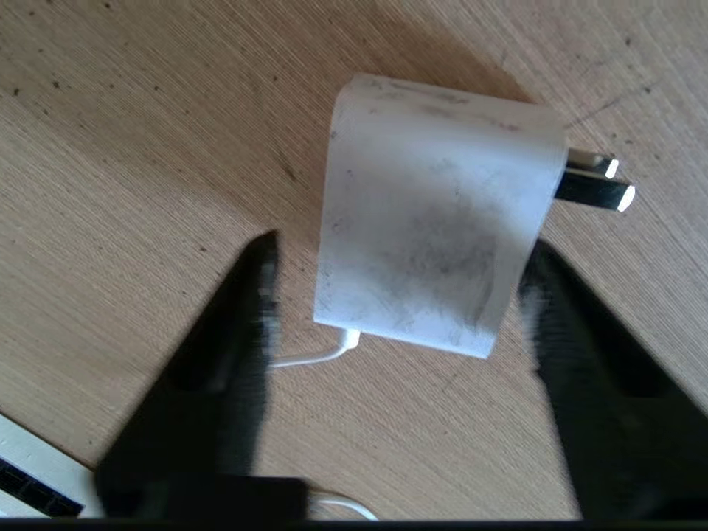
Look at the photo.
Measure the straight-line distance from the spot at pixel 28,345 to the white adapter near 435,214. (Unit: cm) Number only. 16.9
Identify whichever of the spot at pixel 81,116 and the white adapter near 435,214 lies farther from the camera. spot at pixel 81,116
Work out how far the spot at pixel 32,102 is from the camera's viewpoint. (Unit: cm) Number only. 12.6
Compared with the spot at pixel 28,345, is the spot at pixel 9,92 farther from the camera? No
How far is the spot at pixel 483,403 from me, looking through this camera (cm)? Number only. 16.8
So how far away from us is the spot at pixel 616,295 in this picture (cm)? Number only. 13.3
